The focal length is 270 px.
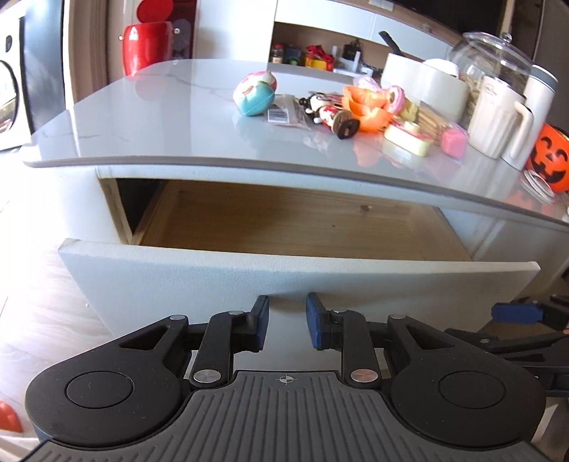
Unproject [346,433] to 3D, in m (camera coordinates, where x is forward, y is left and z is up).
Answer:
(0.040, -0.012, -0.040)

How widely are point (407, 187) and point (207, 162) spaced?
0.17m

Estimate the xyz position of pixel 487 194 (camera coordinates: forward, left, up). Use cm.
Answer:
(25.9, -25.2, 4.6)

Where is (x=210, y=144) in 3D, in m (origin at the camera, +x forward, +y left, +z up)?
(0.219, 0.068, 0.077)

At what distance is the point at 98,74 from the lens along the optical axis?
102.7 cm

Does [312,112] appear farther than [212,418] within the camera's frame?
Yes

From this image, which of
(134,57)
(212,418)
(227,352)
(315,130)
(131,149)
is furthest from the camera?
(134,57)

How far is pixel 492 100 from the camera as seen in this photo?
33.9 cm

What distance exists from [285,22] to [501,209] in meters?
1.62

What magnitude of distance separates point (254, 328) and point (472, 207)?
0.27 meters

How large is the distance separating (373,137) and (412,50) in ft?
5.58

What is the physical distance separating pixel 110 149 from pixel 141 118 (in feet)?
0.26

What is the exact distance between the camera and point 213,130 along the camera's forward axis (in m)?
0.24

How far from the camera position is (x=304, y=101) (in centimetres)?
29.4

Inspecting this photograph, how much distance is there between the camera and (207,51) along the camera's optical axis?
1324 mm

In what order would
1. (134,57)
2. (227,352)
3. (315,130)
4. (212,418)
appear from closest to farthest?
(212,418)
(227,352)
(315,130)
(134,57)

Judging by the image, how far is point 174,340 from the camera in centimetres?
7.3

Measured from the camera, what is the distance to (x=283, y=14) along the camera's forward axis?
1.19 metres

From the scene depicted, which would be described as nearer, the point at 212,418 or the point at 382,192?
the point at 212,418

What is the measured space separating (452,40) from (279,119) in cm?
210.7

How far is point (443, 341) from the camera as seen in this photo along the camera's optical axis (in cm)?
6.9

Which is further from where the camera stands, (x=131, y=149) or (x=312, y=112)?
(x=312, y=112)

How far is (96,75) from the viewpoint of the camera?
102.0cm
